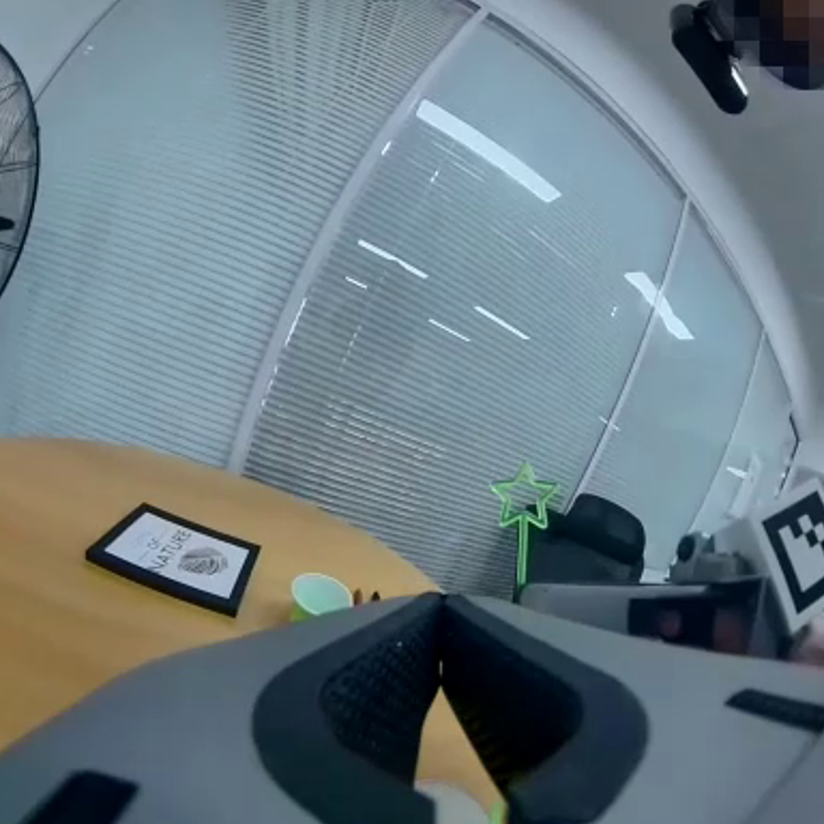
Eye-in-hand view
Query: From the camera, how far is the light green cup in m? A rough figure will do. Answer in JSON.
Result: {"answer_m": 0.36}
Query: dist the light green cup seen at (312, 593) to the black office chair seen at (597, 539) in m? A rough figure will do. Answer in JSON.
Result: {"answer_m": 0.93}
